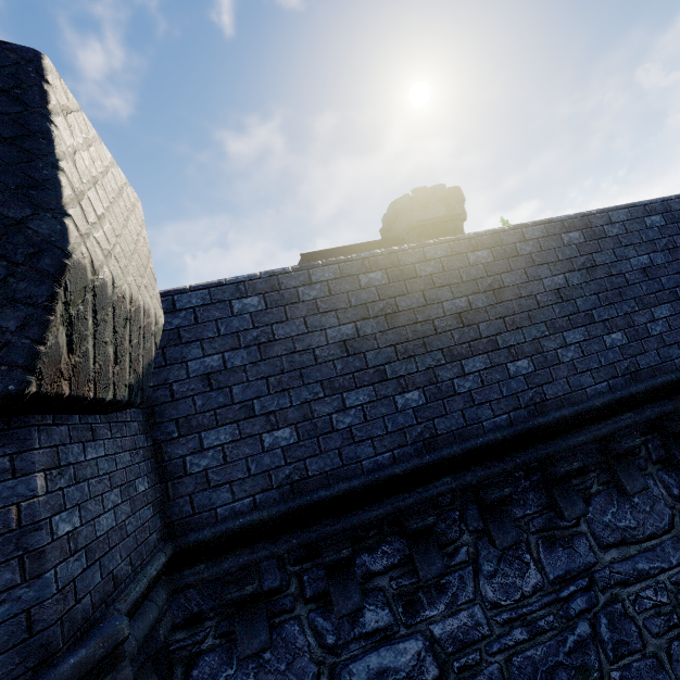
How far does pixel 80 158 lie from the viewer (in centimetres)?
195

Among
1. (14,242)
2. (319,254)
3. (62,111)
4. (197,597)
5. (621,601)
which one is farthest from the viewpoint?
(319,254)

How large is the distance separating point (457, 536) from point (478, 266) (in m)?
3.36

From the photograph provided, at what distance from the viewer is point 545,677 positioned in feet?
13.4

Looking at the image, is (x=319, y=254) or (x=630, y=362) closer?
(x=630, y=362)

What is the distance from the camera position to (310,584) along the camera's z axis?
387 centimetres

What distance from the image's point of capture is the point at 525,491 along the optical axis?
4.50m

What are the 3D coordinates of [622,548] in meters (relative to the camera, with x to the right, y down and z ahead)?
(3.69, 2.71, 4.56)

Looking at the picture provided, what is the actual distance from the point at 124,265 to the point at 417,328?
120 inches

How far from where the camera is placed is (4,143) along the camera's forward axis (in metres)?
1.65

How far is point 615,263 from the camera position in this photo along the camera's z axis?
4.89 meters

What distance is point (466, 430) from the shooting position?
4.01m

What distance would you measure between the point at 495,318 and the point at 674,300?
112 inches

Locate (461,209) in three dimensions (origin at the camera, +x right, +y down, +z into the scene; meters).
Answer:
(13.35, -14.44, 38.09)

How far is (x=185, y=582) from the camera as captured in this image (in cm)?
331

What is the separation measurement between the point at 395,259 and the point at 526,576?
4207mm

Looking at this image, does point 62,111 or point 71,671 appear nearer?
point 71,671

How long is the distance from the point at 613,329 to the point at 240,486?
16.6 ft

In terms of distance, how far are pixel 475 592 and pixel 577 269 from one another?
433 cm

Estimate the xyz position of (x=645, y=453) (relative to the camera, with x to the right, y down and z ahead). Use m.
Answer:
(4.31, 1.59, 4.90)

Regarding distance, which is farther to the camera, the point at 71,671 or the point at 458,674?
the point at 458,674

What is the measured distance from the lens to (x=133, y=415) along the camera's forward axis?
3.16m

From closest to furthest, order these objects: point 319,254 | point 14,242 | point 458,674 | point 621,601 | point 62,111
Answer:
1. point 14,242
2. point 62,111
3. point 458,674
4. point 621,601
5. point 319,254
